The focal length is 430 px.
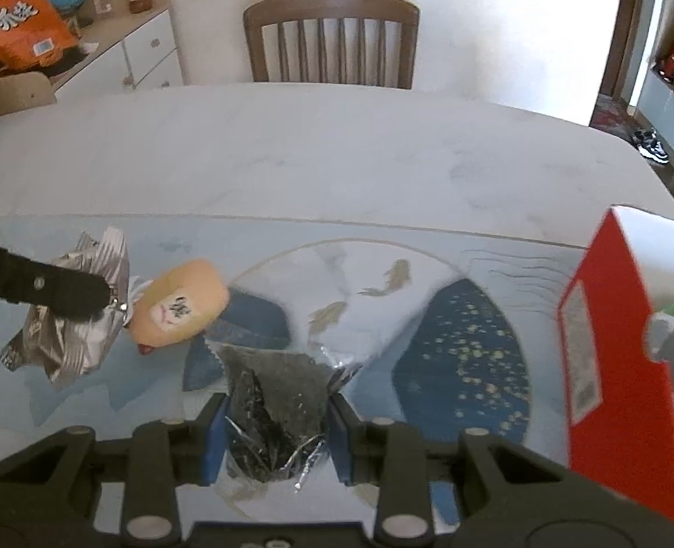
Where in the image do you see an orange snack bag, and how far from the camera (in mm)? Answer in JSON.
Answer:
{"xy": [15, 21], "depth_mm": 525}

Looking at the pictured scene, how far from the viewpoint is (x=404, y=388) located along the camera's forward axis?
0.937ft

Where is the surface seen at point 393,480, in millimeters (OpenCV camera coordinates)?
(11, 37, 71)

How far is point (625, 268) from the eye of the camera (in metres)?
0.229

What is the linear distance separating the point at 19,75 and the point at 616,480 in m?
0.964

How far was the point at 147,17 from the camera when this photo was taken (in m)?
0.920

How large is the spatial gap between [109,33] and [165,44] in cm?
20.3

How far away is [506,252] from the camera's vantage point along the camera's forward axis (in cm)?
37.6

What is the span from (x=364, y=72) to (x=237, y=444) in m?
1.181

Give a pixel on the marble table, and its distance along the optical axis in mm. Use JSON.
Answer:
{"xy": [318, 149], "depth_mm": 474}

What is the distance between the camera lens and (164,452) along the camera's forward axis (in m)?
0.076

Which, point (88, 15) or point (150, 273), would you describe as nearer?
point (150, 273)

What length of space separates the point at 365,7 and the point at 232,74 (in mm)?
460

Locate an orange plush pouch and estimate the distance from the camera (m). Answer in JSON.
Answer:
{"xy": [181, 309], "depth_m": 0.274}

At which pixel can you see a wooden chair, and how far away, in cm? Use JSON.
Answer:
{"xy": [332, 38], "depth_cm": 106.5}

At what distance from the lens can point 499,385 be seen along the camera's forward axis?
0.946 ft

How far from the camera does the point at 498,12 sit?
3.233 ft

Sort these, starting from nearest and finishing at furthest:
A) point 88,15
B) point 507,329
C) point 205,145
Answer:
point 507,329 → point 205,145 → point 88,15

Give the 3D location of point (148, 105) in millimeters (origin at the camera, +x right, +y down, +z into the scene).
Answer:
(-273, -258, 570)

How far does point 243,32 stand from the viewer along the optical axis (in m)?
1.096

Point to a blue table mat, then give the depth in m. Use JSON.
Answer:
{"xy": [463, 358], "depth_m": 0.302}

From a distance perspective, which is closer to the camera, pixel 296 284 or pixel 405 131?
pixel 296 284

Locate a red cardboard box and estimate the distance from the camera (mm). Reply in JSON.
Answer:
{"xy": [620, 370], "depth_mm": 215}
